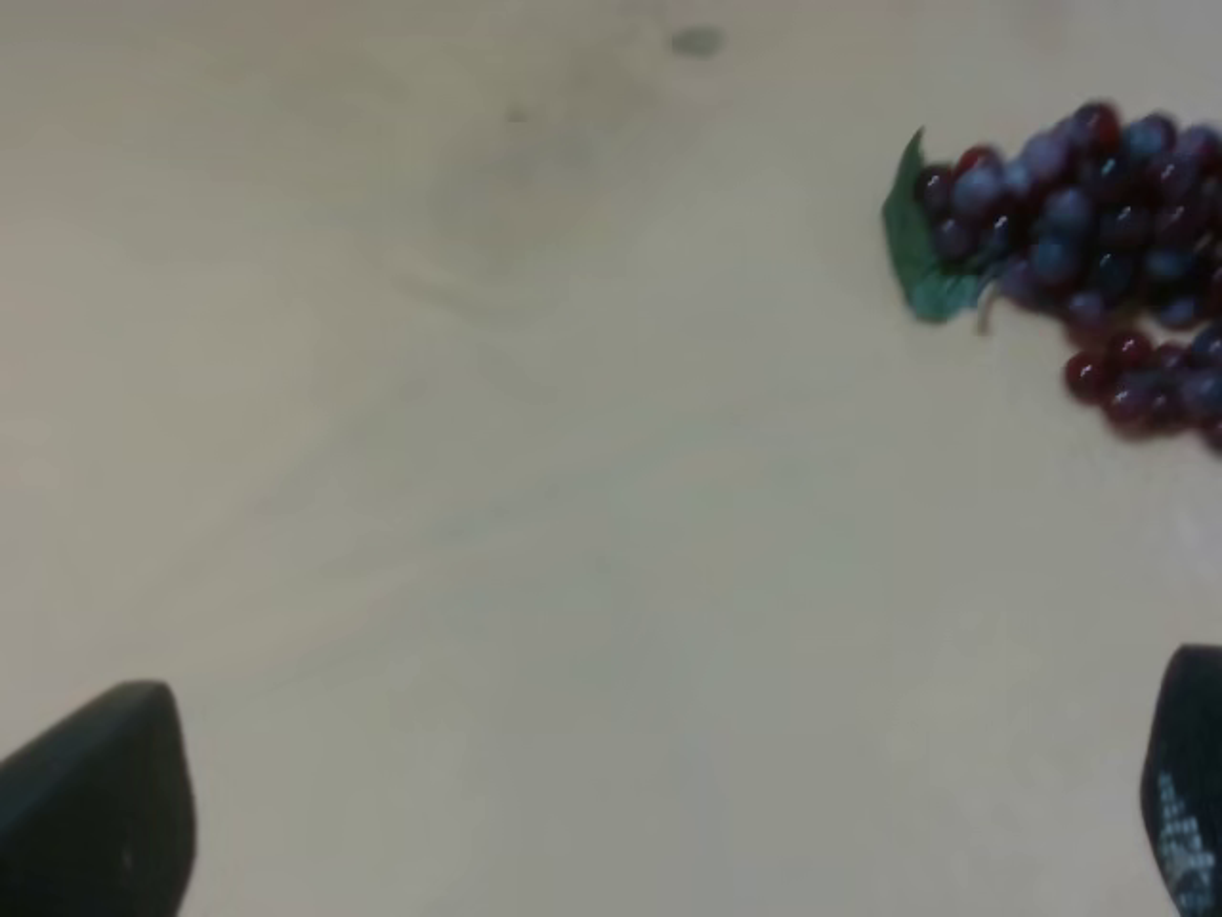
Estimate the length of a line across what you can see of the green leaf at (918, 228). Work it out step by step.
True size ≈ 6.2 cm
Edge pixels: (895, 174), (955, 314)
Apparent size = √((955 − 895)² + (314 − 174)²) = 152 px
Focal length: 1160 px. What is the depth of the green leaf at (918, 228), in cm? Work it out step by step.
Depth = focal length × true size ÷ apparent size = 1160 × 6.2 ÷ 152 = 47.3 cm
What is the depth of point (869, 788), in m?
0.40
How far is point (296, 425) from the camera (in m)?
0.46
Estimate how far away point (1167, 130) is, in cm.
43.9
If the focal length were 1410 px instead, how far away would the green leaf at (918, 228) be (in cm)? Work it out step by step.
Depth = focal length × true size ÷ apparent size = 1410 × 6.2 ÷ 152 = 57.5 cm
